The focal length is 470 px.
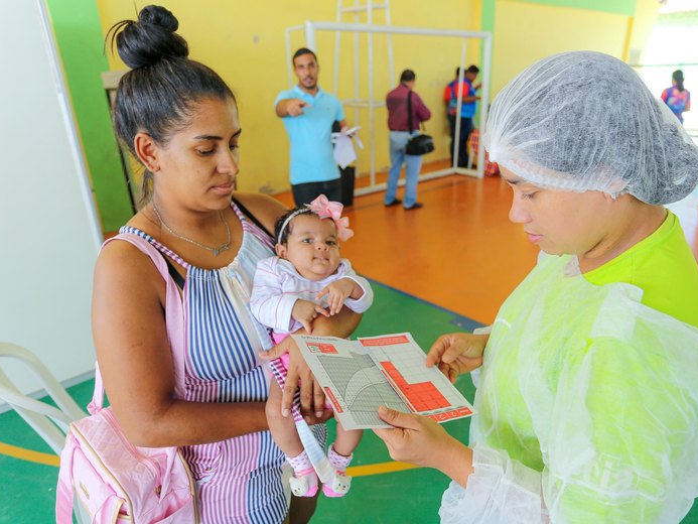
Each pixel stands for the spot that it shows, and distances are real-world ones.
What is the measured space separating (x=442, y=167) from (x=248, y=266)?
887 cm

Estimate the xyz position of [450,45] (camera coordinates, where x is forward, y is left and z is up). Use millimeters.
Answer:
(9536, -2087, 4418)

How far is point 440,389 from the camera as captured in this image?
1.23 m

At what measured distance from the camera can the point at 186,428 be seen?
114cm

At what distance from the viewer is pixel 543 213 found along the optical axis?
902 mm

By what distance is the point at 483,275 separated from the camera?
451cm

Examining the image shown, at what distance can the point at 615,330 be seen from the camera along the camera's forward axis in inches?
30.6

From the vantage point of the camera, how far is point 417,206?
6.89 metres

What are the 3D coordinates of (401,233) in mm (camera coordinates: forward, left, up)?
(5811, -655, 357)

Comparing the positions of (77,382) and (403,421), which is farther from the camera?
(77,382)

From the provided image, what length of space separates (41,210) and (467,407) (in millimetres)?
2701

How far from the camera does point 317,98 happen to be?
5.17 meters

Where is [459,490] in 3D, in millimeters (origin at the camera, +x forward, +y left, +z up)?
(1214, -290, -594)

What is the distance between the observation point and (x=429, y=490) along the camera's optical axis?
7.42 feet

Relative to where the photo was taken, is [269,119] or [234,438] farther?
[269,119]

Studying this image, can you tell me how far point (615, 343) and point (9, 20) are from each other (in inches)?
120

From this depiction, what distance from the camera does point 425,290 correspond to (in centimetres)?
425

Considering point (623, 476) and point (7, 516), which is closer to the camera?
point (623, 476)

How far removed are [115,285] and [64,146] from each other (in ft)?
7.03

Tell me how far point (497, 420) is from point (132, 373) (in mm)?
850

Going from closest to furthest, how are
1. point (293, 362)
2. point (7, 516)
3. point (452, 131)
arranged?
point (293, 362), point (7, 516), point (452, 131)

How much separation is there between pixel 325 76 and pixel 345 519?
710 cm

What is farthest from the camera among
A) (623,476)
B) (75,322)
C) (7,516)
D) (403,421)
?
(75,322)
